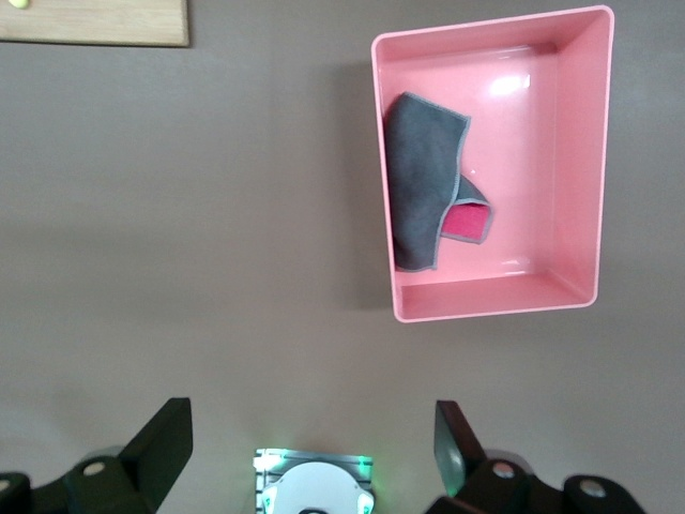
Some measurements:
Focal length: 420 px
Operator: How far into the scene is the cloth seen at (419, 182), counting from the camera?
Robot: About 52.7 centimeters
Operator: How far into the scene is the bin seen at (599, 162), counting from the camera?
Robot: About 45.2 centimeters
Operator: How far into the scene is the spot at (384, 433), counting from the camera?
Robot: About 65.7 centimeters
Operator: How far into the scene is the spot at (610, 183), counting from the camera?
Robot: About 54.2 centimeters
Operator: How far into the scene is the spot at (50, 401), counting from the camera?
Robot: About 66.8 centimeters
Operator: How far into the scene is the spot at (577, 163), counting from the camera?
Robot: About 49.3 centimeters
